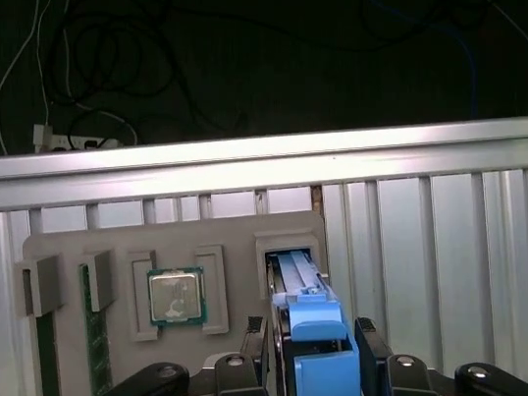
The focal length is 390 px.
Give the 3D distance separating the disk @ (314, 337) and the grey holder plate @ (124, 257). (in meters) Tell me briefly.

The distance from the disk @ (314, 337) to the grey holder plate @ (124, 257) is 0.181 meters.

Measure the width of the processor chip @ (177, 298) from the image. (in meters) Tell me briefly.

For the processor chip @ (177, 298), the width is 0.035 meters.

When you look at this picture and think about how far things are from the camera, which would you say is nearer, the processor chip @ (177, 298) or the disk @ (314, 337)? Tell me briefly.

Depth-wise, of the processor chip @ (177, 298) and the disk @ (314, 337), the nearer is the disk.

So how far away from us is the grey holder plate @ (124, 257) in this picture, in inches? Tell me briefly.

The range from the camera to the grey holder plate @ (124, 257) is 10.3 inches.

